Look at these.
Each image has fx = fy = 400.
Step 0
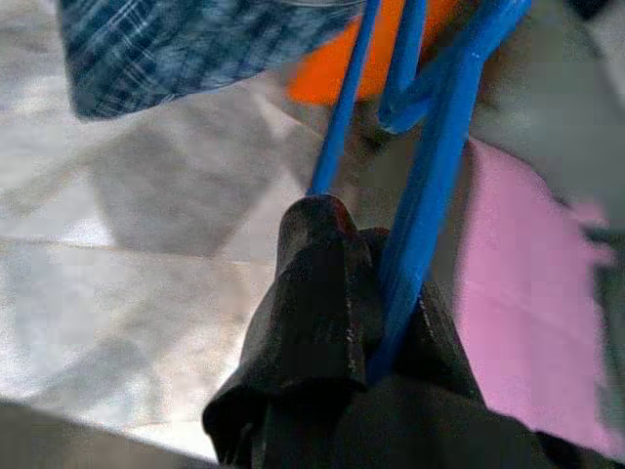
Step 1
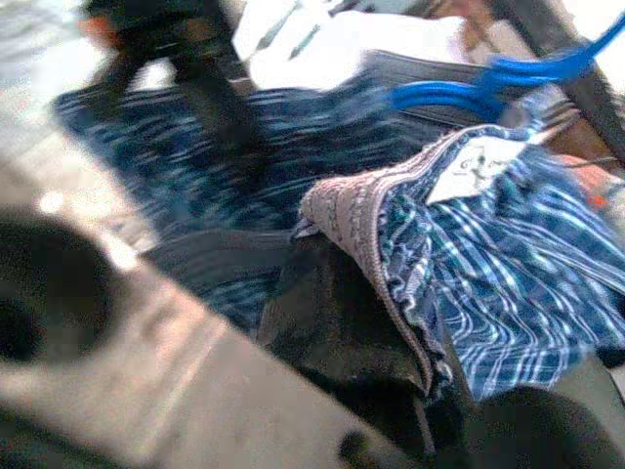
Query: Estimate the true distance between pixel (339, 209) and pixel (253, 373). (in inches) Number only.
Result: 1.3
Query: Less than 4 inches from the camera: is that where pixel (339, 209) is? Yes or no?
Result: Yes
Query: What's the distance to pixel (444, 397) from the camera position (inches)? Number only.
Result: 2.2
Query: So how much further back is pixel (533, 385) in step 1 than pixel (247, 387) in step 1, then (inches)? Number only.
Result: 4.5
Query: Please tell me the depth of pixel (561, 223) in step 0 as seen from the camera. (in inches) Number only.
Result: 33.9
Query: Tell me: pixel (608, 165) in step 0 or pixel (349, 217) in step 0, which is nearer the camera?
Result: pixel (349, 217) in step 0
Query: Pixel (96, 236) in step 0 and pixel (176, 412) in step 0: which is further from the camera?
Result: pixel (96, 236) in step 0
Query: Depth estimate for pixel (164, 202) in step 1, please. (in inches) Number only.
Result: 8.1
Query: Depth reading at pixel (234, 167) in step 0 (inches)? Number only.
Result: 34.2
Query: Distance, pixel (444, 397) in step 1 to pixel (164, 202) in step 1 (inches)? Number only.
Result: 7.1
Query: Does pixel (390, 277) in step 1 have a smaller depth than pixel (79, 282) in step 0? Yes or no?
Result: Yes
